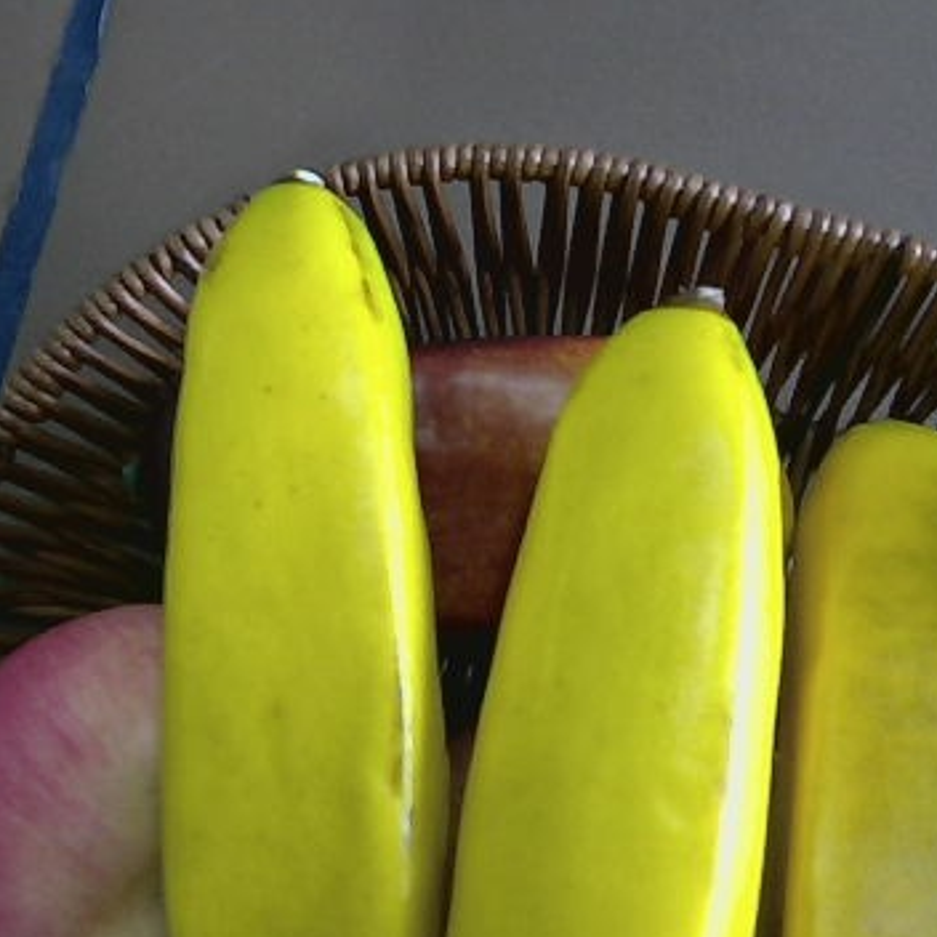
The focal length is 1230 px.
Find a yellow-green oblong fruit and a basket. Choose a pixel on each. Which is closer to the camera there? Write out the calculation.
Yellow-green oblong fruit: pixel (307, 815), depth ≈ 16.6 cm
Basket: pixel (507, 240), depth ≈ 24.4 cm
Depths: 16.6 < 24.4
Closer: yellow-green oblong fruit
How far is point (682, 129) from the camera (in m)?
0.275
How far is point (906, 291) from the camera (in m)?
0.229
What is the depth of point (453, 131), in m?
0.278
